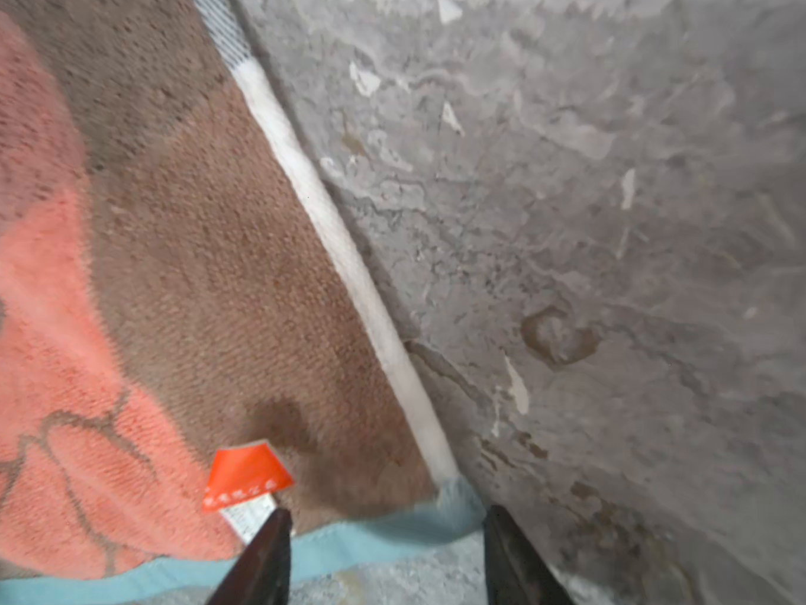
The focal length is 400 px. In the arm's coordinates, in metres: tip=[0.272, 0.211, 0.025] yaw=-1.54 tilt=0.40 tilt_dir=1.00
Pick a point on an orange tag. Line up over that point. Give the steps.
Orange tag: at (246, 474)
Going straight down, the gripper lands at: (394, 508)
Offset right in the image ~ -0.035 m
Offset up in the image ~ 0.010 m
Image right, in the arm's axes = (cos(yaw), sin(yaw)) = (cos(-1.54), sin(-1.54)) = (0.031, -1.000)
Image up, in the arm's axes = (-sin(yaw), cos(yaw)) = (1.000, 0.031)
Move = offset right * image right + offset up * image up = -0.035 * (0.031, -1.000) + 0.010 * (1.000, 0.031) = (0.009, 0.035) m
Target = tip + move = (0.272, 0.211) + (0.009, 0.035) = (0.281, 0.246) m
Length of the move = sqrt(0.009**2 + 0.035**2) = 0.036 m
Already lined up (within 0.02 m)? 0.036 >= 0.02, so no
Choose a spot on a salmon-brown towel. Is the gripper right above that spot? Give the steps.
Salmon-brown towel: at (116, 306)
Going straight down, the gripper lands at: (394, 508)
Offset right in the image ~ -0.069 m
Offset up in the image ~ 0.047 m
Image right, in the arm's axes = (cos(yaw), sin(yaw)) = (cos(-1.54), sin(-1.54)) = (0.031, -1.000)
Image up, in the arm's axes = (-sin(yaw), cos(yaw)) = (1.000, 0.031)
Move = offset right * image right + offset up * image up = -0.069 * (0.031, -1.000) + 0.047 * (1.000, 0.031) = (0.045, 0.070) m
Target = tip + move = (0.272, 0.211) + (0.045, 0.070) = (0.317, 0.281) m
Length of the move = sqrt(0.045**2 + 0.070**2) = 0.083 m
Lined up (within 0.02 m)? 0.083 >= 0.02, so no
